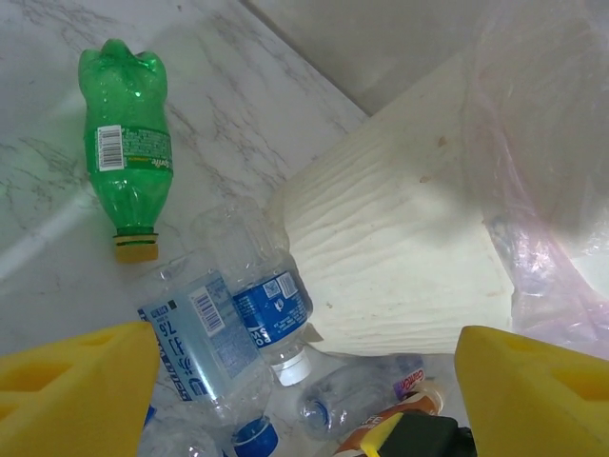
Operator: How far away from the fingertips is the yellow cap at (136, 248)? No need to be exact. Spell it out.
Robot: Twenty-two centimetres.
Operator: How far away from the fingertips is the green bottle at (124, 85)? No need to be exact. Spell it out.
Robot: Twenty-five centimetres.
